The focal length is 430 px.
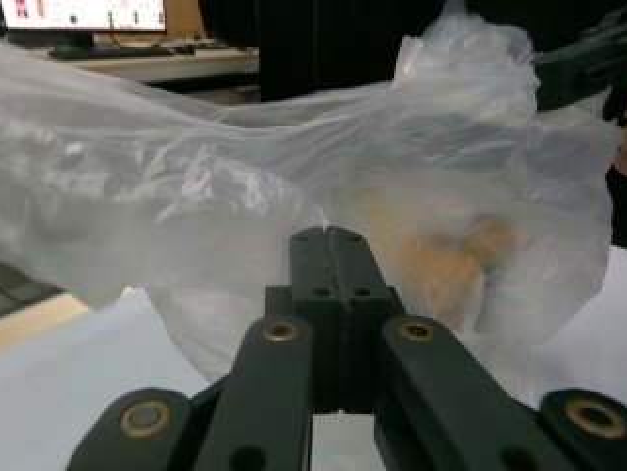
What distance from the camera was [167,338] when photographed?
0.378 m

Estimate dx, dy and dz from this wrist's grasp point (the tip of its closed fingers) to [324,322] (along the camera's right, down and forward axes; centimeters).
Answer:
(0.0, 0.9, -3.4)

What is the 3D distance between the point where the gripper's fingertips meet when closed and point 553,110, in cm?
15.9

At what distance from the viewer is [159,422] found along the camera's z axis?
0.176ft

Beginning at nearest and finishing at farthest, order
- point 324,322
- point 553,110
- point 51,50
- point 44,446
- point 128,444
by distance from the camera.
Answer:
point 128,444, point 324,322, point 553,110, point 44,446, point 51,50

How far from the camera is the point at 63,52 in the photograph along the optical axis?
5.059 ft

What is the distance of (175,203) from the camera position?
0.418 ft

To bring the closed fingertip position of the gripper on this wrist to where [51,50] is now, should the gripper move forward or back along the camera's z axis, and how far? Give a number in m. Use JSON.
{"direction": "forward", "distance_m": 1.427}

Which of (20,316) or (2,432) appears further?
(20,316)

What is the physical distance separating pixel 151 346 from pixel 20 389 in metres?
0.102

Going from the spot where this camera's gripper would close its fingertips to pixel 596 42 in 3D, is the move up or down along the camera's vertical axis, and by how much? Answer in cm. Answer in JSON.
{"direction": "up", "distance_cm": 10.1}

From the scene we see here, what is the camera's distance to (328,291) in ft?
0.273

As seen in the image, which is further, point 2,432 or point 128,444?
point 2,432

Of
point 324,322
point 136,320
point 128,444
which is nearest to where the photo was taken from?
point 128,444

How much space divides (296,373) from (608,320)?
498 millimetres

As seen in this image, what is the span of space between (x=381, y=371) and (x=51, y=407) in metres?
0.324

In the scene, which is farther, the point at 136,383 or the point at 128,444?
the point at 136,383

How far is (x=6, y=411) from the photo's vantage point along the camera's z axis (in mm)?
294

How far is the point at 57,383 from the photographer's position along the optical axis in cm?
32.0

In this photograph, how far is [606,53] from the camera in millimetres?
205

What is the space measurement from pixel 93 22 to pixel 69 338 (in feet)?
5.631

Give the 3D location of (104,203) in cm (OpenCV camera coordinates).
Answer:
(-6.4, -1.0, 12.7)

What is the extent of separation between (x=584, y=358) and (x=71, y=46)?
1936mm

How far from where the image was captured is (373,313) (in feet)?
0.261

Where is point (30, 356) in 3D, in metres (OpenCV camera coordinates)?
(-0.238, 0.102, 0.340)

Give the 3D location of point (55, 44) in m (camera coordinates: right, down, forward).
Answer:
(-1.000, -0.742, 1.574)
